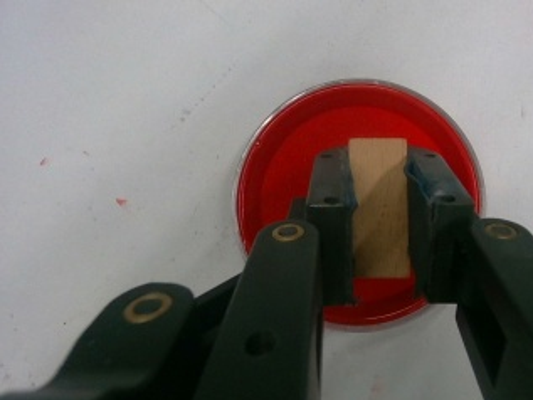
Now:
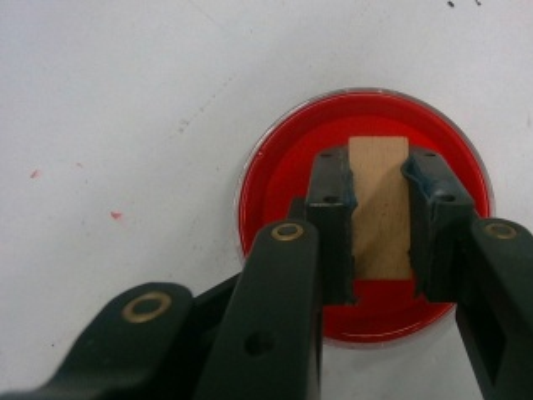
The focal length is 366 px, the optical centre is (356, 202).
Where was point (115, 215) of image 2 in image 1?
[120, 202]
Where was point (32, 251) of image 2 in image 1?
[43, 235]
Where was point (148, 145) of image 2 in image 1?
[151, 134]
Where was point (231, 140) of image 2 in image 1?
[231, 129]
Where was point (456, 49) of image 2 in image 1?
[452, 40]
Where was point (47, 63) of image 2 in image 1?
[53, 53]
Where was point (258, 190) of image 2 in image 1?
[256, 179]
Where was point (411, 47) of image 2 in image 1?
[407, 38]
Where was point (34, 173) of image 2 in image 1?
[43, 161]
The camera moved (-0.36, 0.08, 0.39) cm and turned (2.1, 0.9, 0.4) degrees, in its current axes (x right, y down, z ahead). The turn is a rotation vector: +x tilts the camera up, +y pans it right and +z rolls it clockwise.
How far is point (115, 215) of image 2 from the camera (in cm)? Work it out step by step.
Same point in image 1: (120, 202)
Lens distortion: small
Without the rotation = (120, 202) rotated by (-2.1, -0.9, -0.4) degrees = (112, 217)
Parallax in x = 112 - 115 = -3 px, too small to triangulate
Estimated depth ≈ 12.4 cm
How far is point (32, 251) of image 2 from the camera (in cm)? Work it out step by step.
Same point in image 1: (43, 235)
Lens distortion: small
Without the rotation = (43, 235) rotated by (-2.1, -0.9, -0.4) degrees = (32, 251)
Parallax in x = 32 - 32 = 0 px, too small to triangulate
Estimated depth ≈ 12.3 cm
